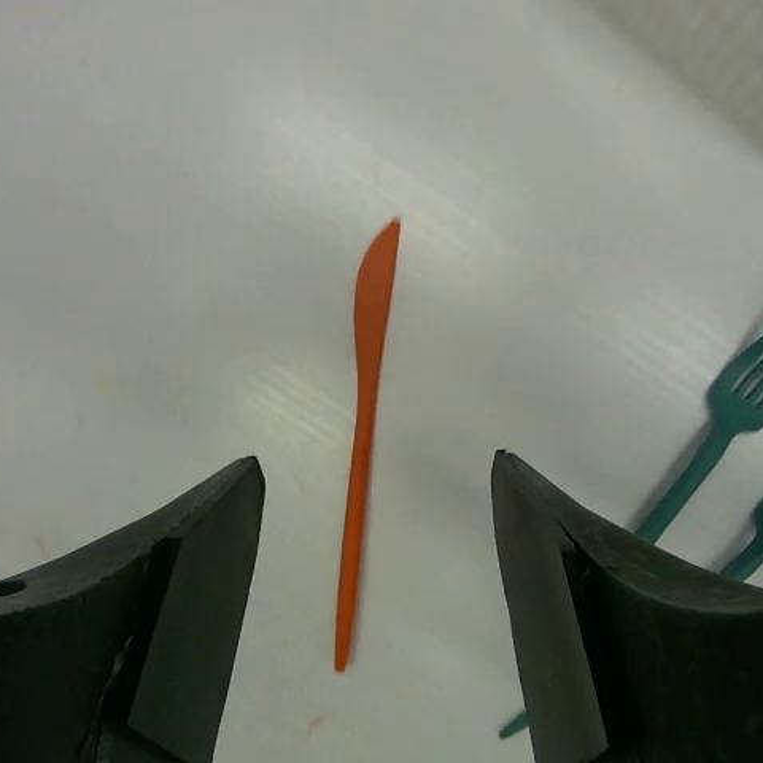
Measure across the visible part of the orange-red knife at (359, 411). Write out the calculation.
Real size ~ 15.8 cm
Edges: (337, 612), (380, 233)
Size in pixels = sqrt((380 - 337)**2 + (612 - 233)**2) = 381 px
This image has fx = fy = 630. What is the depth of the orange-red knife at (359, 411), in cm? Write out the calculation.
Depth = focal length * real size / size in pixels = 630 * 15.8 / 381 = 26.1 cm
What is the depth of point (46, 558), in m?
0.288
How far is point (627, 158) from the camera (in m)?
0.226
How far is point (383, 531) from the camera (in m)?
0.259
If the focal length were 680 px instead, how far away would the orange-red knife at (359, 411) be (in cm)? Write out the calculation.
Depth = focal length * real size / size in pixels = 680 * 15.8 / 381 = 28.2 cm
